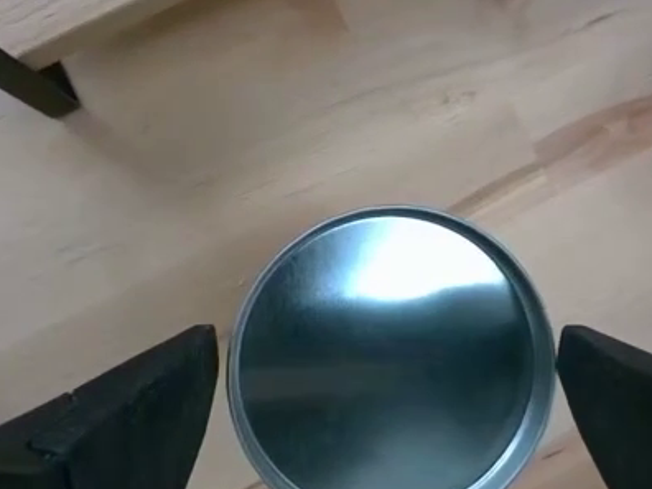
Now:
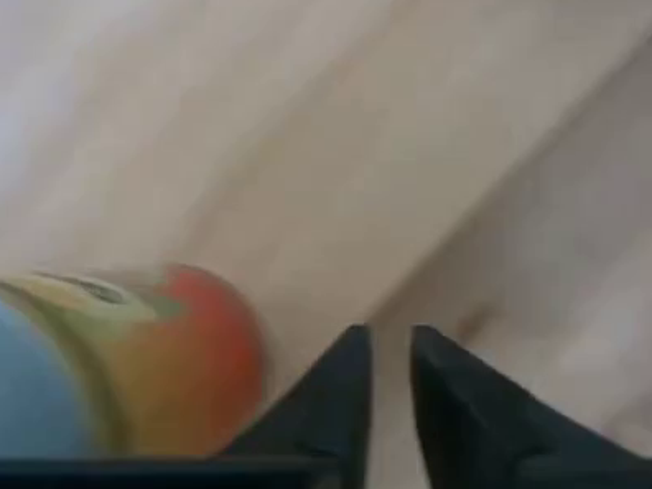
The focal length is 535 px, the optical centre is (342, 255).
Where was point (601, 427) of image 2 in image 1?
[595, 116]
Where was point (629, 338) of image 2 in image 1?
[641, 45]
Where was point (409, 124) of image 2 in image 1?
out of view
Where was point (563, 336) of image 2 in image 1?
[588, 23]
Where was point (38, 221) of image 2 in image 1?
out of view
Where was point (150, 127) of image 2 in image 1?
out of view
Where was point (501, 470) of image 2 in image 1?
on the gripper
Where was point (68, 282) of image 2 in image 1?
out of view
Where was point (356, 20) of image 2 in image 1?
out of view
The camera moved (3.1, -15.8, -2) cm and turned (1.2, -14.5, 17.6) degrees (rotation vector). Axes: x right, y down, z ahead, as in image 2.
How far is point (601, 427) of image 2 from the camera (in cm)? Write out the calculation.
Match in image 1: (595, 116)
Lens distortion: small
With the camera's turn undone = (595, 116) rotated by (-1.2, 14.5, -17.6) degrees = (717, 3)
Disparity in y = 3 - 427 = -424 px
Pixels from centre = 3 - 255 = -252 px
Depth = (focal length * move down - pixels from centre * move ahead) / disparity = (535 * (-15.8) - (-252) * (-2)) / (-424) = (-8453 - 504) / (-424) = -8957 / (-424) = 21.1 cm
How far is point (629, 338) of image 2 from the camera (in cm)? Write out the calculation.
Match in image 1: (641, 45)
Lens distortion: small
With the camera's turn undone = (641, 45) rotated by (-1.2, 14.5, -17.6) degrees = (748, -96)
Disparity in y = -96 - 338 = -434 px
Pixels from centre = -96 - 255 = -351 px
Depth = (focal length * move down - pixels from centre * move ahead) / disparity = (535 * (-15.8) - (-351) * (-2)) / (-434) = (-8453 - 702) / (-434) = -9155 / (-434) = 21.1 cm
